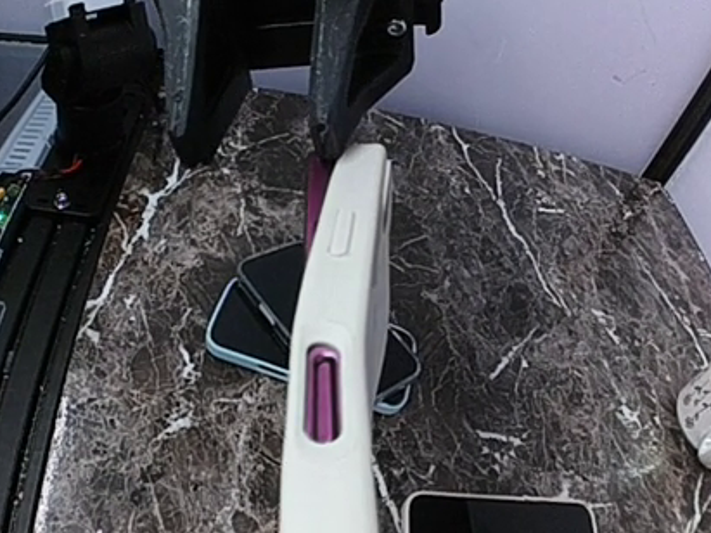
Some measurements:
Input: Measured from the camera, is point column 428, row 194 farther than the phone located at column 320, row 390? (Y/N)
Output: Y.
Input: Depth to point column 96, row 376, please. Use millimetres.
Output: Approximately 371 millimetres.
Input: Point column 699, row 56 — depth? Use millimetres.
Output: Approximately 710 millimetres.
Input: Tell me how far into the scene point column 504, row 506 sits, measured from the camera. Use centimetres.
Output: Approximately 37.9 centimetres.
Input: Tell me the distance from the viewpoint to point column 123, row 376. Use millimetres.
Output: Approximately 377 millimetres.
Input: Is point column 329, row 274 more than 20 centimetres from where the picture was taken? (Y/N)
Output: N.
